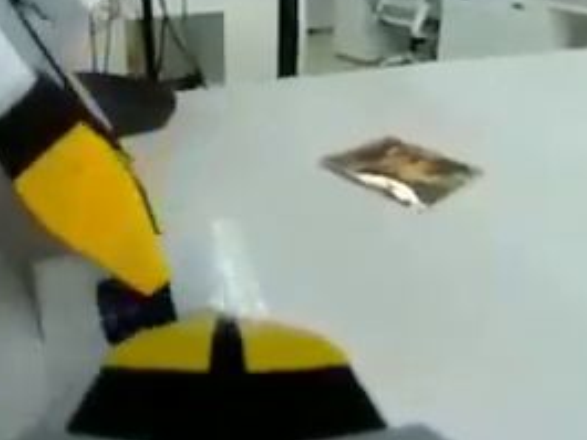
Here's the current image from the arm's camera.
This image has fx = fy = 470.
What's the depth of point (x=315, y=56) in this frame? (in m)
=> Around 3.79 metres.
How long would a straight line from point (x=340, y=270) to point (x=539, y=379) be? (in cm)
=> Straight line: 8 centimetres.
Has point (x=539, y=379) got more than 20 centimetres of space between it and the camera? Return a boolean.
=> False
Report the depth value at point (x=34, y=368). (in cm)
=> Close to 11 centimetres.
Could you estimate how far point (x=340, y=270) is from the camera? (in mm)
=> 165 millimetres from the camera.
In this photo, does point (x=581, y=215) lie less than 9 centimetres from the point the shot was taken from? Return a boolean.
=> False
